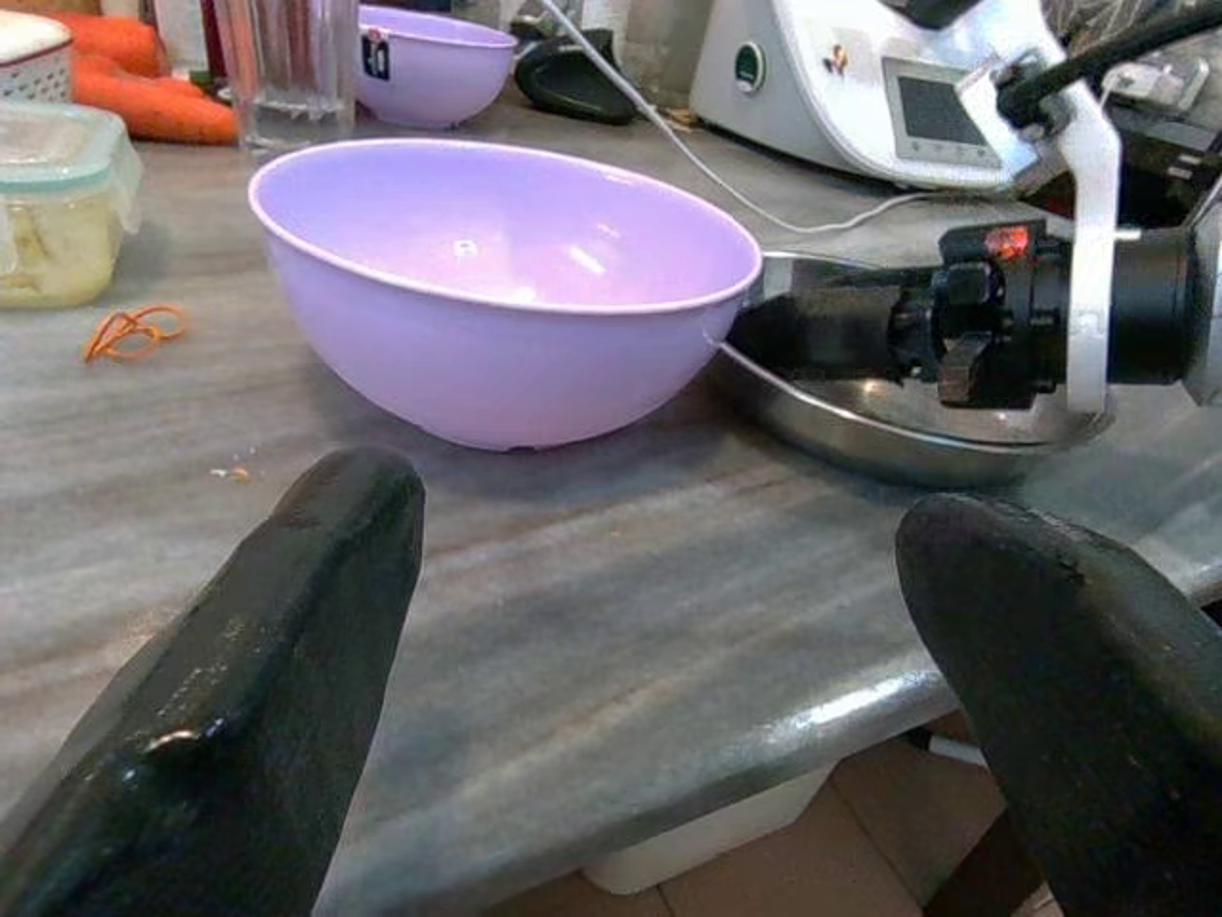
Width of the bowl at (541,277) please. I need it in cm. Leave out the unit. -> 12.2
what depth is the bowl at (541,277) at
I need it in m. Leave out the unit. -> 0.288
